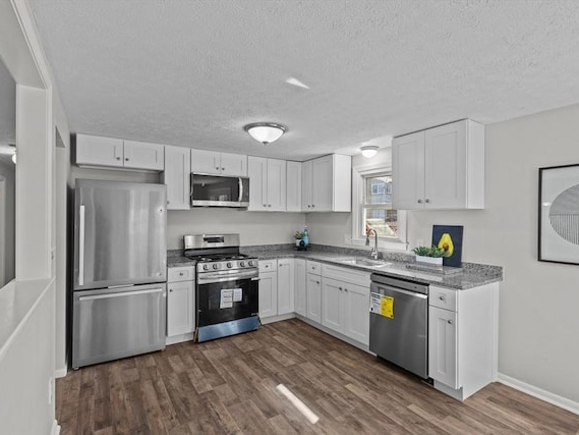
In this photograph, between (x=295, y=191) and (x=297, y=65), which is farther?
(x=295, y=191)

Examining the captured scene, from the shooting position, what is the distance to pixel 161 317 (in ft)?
11.3

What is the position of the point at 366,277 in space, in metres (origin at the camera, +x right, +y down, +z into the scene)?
(0.79, 0.62, 3.34)

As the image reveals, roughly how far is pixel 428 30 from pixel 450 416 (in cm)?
248

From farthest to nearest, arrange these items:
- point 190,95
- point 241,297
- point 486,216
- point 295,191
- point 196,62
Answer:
point 295,191 > point 241,297 > point 486,216 > point 190,95 > point 196,62

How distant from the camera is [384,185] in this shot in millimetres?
4127

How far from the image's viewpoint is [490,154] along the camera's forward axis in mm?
2946

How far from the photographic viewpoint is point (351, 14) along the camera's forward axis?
1.40m

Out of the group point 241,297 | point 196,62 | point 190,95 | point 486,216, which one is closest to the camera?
point 196,62

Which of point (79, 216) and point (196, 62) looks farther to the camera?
point (79, 216)

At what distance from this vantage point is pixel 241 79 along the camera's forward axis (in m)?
2.06

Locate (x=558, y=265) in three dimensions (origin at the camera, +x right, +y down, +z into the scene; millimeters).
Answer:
(2087, 372, 2540)

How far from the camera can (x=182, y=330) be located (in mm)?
3631

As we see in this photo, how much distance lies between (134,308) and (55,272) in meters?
0.82

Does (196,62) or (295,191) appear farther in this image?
(295,191)

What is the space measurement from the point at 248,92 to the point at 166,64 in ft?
1.88

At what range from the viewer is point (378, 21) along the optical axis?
1.45m

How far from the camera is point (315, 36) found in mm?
1563

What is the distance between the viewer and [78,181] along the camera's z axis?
3048 mm

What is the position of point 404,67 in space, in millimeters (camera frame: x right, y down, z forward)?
(663, -862, 1885)

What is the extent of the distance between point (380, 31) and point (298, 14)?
400 mm

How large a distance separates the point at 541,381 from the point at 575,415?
10.8 inches

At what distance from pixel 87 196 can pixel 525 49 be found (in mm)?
3483
